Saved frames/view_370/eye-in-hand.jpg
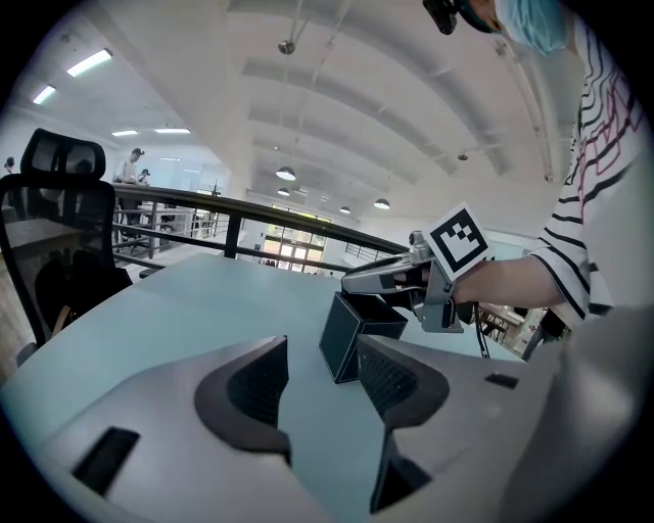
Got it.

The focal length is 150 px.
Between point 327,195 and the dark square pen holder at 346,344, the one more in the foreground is the dark square pen holder at 346,344.
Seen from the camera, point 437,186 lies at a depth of 4.4m.
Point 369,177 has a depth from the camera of 5.3m.
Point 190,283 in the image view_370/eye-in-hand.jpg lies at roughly 0.3m from the camera.
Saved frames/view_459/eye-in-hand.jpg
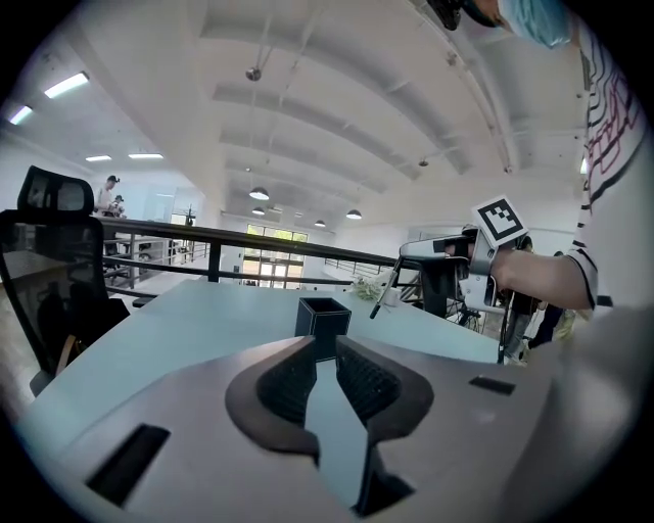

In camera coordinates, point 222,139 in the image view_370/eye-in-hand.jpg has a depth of 2.6m.
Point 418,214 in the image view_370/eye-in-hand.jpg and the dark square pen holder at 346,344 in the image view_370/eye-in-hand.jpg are 6.2m apart.
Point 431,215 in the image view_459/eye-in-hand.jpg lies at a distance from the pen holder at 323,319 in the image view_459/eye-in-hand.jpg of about 5.8m.
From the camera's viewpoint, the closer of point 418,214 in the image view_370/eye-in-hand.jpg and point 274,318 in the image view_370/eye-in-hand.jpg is point 274,318 in the image view_370/eye-in-hand.jpg.
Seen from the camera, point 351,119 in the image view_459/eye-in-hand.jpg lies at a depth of 2.7m.
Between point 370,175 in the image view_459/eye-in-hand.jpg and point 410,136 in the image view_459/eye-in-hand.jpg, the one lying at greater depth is point 370,175 in the image view_459/eye-in-hand.jpg.
